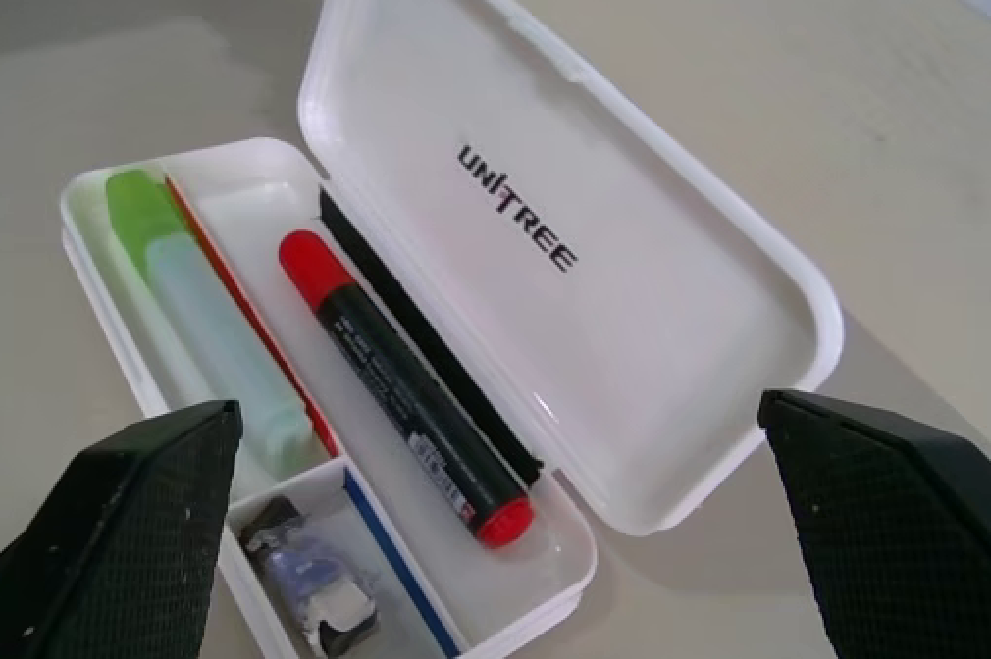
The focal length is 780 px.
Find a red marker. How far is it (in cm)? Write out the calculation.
Location: (468, 473)
Opposite edges: (381, 403), (424, 369)
Size in pixels = sqrt((424 - 381)**2 + (403 - 369)**2) = 55 px
Actual size ~ 1.5 cm
Distance = focal length * actual size / size in pixels = 780 * 1.5 / 55 = 21.3 cm
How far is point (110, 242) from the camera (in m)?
0.240
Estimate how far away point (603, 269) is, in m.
0.189
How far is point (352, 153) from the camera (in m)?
0.255
